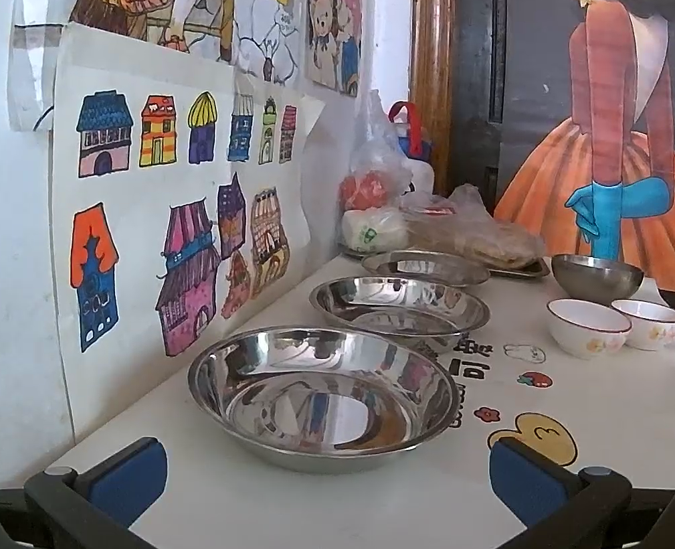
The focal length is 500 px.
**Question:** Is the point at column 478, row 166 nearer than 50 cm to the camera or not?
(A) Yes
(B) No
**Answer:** B

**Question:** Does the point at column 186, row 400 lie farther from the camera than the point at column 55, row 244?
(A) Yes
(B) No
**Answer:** A

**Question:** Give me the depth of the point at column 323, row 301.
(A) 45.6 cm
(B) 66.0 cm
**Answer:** A

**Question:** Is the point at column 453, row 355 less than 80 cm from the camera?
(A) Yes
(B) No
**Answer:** A

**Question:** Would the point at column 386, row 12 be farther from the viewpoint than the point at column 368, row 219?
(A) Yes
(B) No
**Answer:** A

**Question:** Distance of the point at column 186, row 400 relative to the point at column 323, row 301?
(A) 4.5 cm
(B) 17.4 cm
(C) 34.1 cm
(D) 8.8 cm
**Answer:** B

